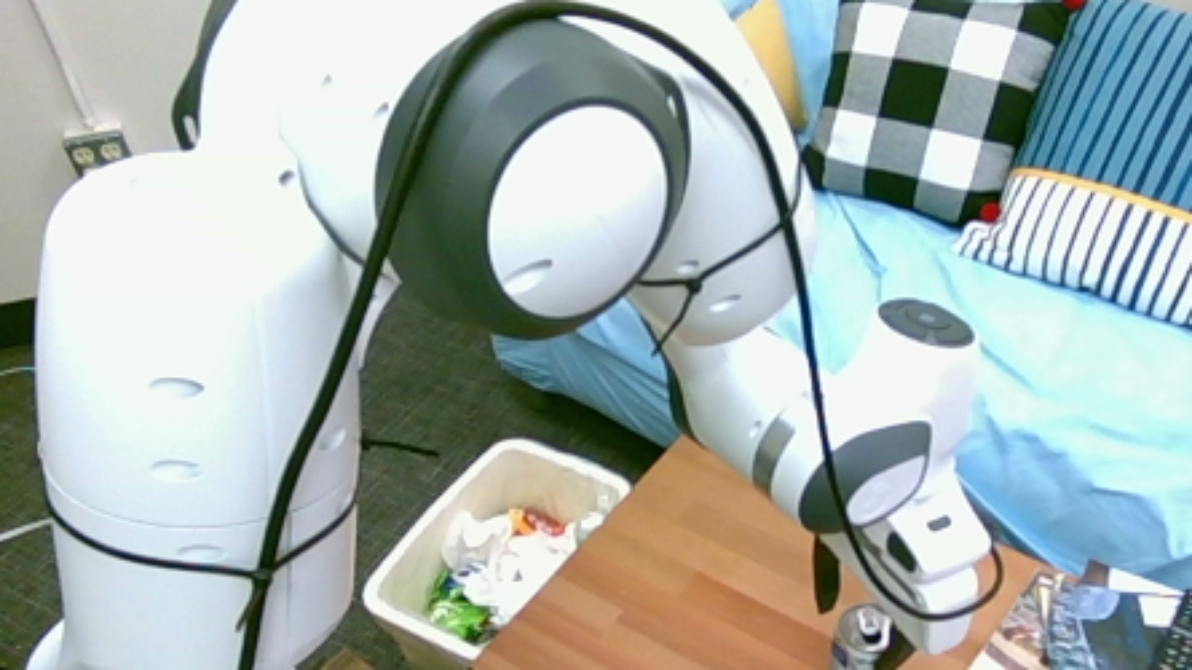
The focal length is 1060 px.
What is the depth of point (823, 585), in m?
0.961
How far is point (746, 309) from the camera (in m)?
0.510
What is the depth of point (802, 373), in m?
0.719
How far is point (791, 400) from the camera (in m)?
0.703
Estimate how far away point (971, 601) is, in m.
0.797
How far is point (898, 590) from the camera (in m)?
0.831
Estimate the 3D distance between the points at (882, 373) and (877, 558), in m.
0.202
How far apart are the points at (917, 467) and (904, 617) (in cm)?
17.2
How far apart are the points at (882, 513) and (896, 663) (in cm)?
23.1
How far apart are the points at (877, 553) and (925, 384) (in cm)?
18.9
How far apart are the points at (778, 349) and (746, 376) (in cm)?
3.5
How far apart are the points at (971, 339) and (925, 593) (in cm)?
19.3
